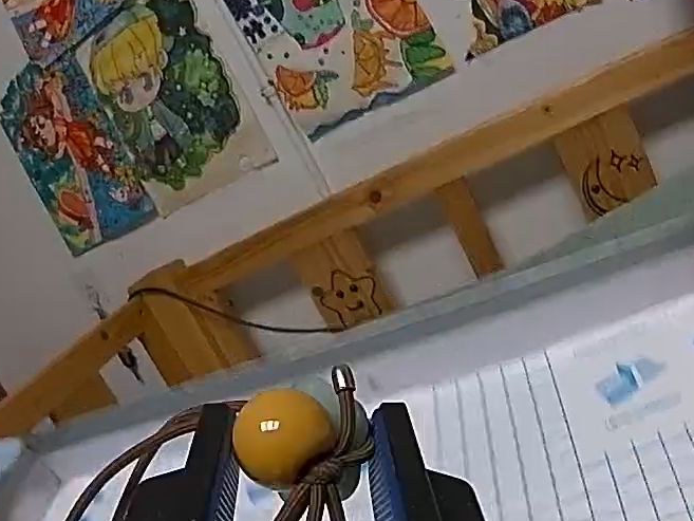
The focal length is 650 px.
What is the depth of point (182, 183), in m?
1.126
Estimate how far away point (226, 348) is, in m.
1.128
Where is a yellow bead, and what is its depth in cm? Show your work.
Position in the image: (280, 430)
Edges: (248, 401), (307, 464)
Apparent span = sqrt((307 - 248)^2 + (464 - 401)^2) = 86 px
Actual span: about 1.6 cm
Distance from the camera = focal length * actual span / apparent span = 650 * 1.6 / 86 = 12.1 cm
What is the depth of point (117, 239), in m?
1.216
